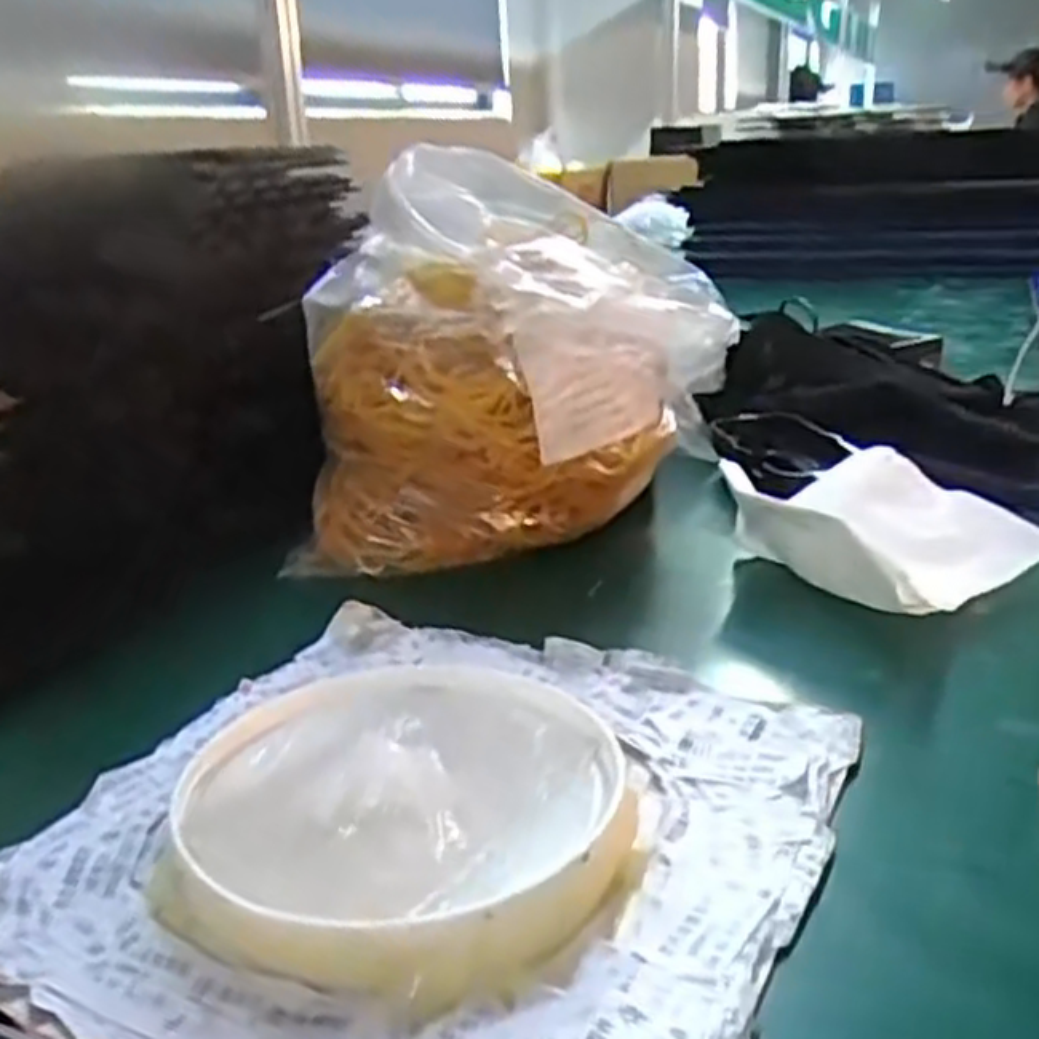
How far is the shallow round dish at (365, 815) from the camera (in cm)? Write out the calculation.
Edges: (166, 827), (638, 827)
Actual size ≈ 12.8 cm
Size in the image = 638 − 166 = 472 px
Focal length ≈ 1050 px
Distance = focal length × actual size / size in the image = 1050 × 12.8 / 472 = 28.5 cm
